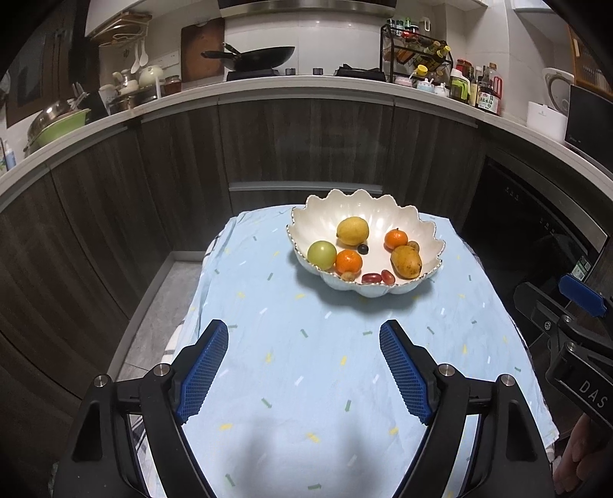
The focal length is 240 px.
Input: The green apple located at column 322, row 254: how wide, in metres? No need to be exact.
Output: I'd estimate 0.05 m.
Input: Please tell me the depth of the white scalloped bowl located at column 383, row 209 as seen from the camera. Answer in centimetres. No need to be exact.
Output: 49 cm, roughly.
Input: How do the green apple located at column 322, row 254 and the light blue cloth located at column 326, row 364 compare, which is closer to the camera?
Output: The light blue cloth is nearer.
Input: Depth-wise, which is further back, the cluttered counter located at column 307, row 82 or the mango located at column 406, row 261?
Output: I'd go with the cluttered counter.
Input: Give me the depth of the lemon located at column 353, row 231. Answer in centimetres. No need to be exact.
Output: Looks like 42 cm.
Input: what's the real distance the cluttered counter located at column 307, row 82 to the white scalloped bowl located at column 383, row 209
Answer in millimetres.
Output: Around 461 mm.
